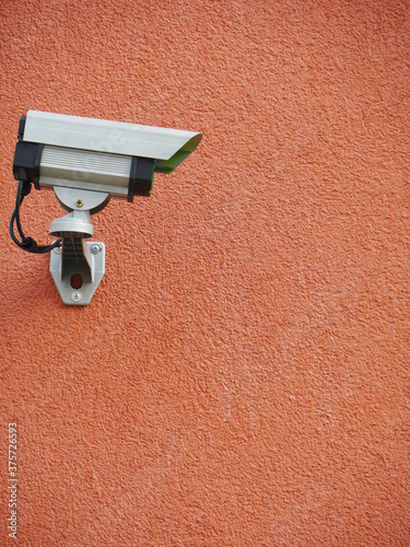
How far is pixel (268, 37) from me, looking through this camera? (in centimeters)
121.8

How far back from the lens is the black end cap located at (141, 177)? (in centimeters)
98.1

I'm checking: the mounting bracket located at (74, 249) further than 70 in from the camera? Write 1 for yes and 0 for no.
0

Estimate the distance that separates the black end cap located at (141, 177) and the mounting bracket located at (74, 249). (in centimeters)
16.1

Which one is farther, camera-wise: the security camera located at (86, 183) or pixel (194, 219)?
pixel (194, 219)

